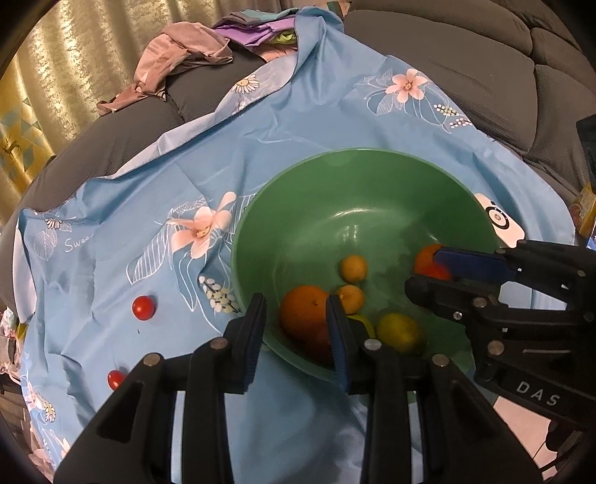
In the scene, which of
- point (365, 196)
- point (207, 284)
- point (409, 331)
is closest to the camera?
point (409, 331)

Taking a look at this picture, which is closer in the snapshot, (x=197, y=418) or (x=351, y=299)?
(x=197, y=418)

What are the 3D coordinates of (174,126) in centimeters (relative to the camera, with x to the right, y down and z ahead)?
(-29.7, -28.0, 43.6)

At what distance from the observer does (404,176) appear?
205 mm

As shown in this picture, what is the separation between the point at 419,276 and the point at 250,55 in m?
0.672

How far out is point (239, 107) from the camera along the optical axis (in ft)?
1.495

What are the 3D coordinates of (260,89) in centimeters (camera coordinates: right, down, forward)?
(-8.9, -36.4, 44.4)

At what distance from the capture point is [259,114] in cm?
41.3

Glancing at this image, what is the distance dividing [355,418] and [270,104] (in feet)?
1.733

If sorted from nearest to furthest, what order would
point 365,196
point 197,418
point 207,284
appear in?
point 197,418 → point 207,284 → point 365,196

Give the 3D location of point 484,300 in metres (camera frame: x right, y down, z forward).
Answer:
(0.082, 0.025, 0.073)

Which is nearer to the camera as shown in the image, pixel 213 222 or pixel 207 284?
pixel 207 284

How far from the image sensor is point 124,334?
21.1cm

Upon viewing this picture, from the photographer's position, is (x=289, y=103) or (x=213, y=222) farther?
(x=289, y=103)

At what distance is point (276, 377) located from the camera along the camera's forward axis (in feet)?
0.469

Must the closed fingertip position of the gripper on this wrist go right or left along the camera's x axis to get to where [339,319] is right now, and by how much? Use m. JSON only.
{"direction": "right", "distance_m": 0.018}

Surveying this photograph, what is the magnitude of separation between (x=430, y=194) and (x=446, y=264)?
9.5 cm

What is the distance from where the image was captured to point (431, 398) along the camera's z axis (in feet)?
0.167

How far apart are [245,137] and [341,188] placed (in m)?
0.239

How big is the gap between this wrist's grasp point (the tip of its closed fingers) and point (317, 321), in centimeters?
3.8

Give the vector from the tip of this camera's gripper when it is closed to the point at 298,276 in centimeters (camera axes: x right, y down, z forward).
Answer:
(0.0, -0.4, 8.4)

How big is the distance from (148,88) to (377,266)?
0.599 meters

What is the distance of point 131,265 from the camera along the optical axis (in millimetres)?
234

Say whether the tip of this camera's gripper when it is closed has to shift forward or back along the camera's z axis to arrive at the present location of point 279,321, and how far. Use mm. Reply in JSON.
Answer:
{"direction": "forward", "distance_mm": 41}

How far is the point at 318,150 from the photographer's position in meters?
0.359

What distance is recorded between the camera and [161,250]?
0.817 feet

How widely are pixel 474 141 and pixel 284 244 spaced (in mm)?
427
